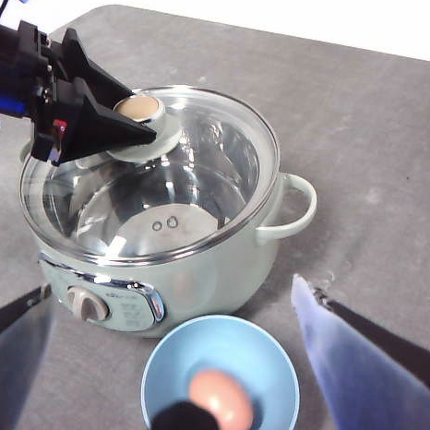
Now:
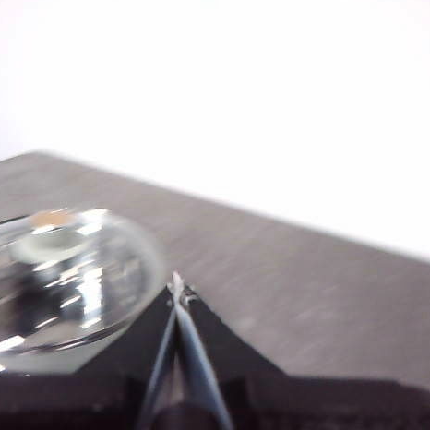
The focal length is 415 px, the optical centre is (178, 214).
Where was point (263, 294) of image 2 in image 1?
[391, 160]
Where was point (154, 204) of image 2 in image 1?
[247, 55]
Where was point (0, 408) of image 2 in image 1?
on the gripper
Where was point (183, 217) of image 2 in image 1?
[284, 68]
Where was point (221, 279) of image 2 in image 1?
[337, 144]
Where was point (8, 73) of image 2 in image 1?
out of view
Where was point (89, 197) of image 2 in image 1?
[171, 55]
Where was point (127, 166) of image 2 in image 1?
[211, 9]
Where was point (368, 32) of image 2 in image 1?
out of view
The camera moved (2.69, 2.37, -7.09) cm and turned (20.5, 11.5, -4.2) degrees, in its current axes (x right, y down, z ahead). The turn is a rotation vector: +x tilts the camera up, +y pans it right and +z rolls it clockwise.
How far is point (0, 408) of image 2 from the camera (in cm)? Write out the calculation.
Match in image 1: it moves with the camera, so can't triangulate
Depth by eye ≈ 5.2 cm
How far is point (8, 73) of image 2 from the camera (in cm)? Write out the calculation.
Match in image 1: out of view, so can't triangulate
Depth by eye ≈ 106.9 cm
